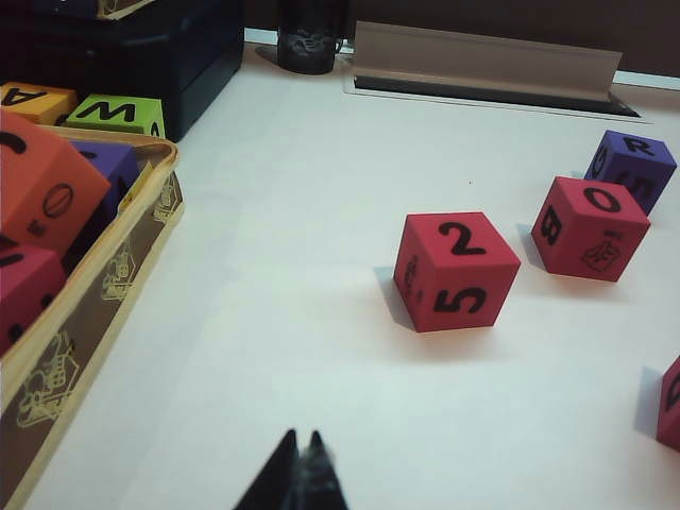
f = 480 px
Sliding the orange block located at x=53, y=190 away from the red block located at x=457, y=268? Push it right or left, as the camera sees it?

Left.

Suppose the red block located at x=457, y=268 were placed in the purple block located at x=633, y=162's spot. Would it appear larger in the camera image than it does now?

No.

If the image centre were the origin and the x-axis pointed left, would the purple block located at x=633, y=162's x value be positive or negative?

Negative.

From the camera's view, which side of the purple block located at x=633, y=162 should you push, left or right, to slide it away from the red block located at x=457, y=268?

Left.

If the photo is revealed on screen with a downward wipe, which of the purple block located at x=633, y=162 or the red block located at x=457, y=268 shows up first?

The purple block.

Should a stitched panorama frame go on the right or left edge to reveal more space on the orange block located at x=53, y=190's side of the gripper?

Left.

